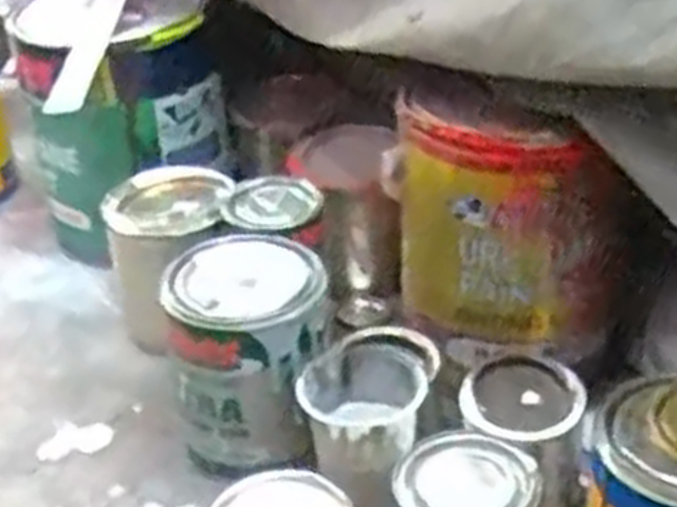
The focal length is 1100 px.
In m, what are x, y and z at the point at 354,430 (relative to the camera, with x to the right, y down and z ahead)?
(0.009, 0.101, 0.635)

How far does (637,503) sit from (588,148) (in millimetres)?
220

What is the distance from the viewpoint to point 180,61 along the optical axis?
0.93 metres

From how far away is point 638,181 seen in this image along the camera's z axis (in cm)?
64.3

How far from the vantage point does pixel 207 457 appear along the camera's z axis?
738 millimetres

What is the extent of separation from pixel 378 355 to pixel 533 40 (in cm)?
22.4

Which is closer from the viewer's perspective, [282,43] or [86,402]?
[86,402]

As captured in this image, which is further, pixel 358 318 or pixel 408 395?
pixel 358 318

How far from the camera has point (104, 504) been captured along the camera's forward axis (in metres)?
0.74

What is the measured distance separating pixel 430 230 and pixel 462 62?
0.13 meters

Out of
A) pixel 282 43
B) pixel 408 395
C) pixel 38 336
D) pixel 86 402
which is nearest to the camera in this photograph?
pixel 408 395

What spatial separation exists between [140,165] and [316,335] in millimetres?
285

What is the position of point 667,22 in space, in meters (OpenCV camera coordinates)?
(0.160, -0.113, 0.525)

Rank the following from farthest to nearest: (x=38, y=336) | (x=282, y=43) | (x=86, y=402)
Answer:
1. (x=282, y=43)
2. (x=38, y=336)
3. (x=86, y=402)

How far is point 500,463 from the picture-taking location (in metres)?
0.56

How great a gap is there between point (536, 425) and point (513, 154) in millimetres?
170

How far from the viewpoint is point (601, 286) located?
72.0cm

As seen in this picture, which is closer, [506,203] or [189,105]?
[506,203]

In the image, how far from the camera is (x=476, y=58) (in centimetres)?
65.3

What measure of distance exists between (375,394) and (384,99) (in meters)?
0.41

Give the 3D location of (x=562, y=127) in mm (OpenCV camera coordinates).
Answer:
(137, -78, 667)

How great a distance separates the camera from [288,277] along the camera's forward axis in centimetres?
70.9

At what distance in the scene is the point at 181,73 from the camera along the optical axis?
914 mm
